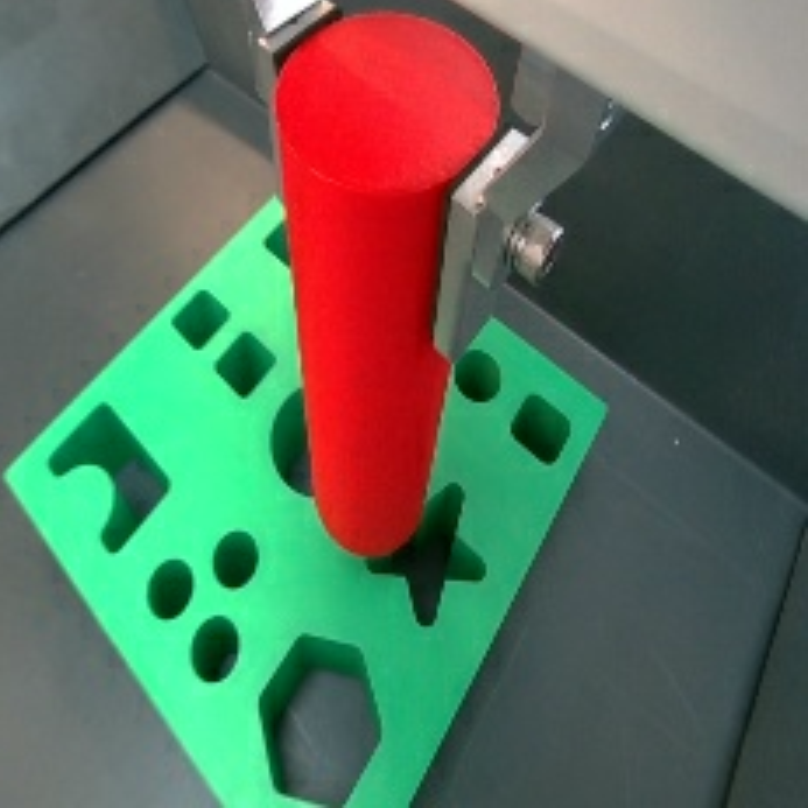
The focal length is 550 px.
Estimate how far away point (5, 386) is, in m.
0.364
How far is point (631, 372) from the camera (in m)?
0.358
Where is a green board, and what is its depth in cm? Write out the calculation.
Pixel: (250, 554)
Edge pixels: (72, 402), (490, 636)
Size in the image = sqrt((490 - 72)^2 + (636 - 402)^2) = 479 px
Physical size: about 23.5 cm
Depth = focal length * physical size / size in the image = 550 * 23.5 / 479 = 27.0 cm
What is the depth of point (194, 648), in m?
0.246
